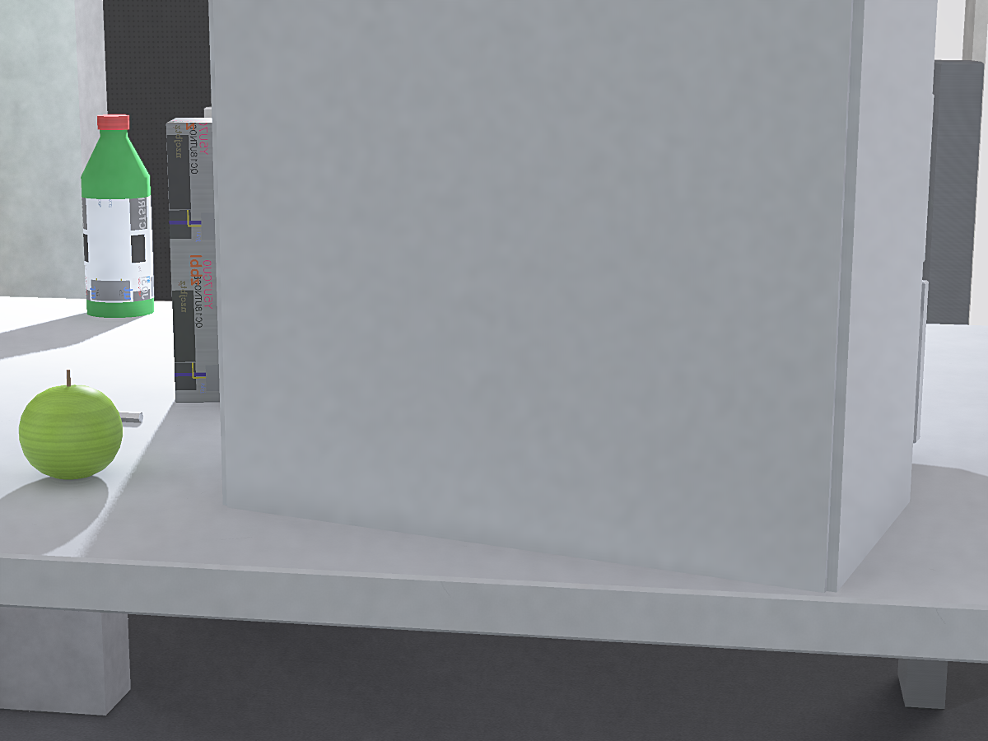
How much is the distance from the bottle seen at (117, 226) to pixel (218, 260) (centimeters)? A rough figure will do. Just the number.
68
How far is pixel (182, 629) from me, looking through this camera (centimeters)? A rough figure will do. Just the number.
327
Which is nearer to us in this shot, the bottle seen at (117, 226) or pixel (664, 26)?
pixel (664, 26)
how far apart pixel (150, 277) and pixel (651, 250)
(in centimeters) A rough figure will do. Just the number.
90
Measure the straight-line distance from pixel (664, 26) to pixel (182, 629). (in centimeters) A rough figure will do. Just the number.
263
